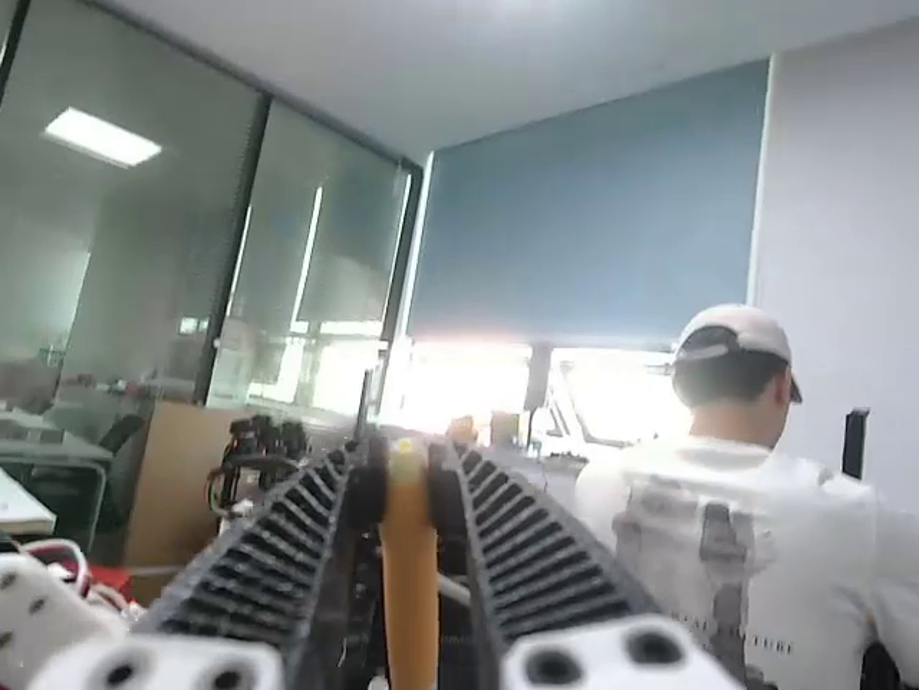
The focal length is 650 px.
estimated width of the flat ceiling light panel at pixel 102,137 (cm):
14.9
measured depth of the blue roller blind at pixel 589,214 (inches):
102.0
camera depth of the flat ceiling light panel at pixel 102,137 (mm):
2540
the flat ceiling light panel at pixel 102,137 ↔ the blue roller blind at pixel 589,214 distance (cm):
192.1
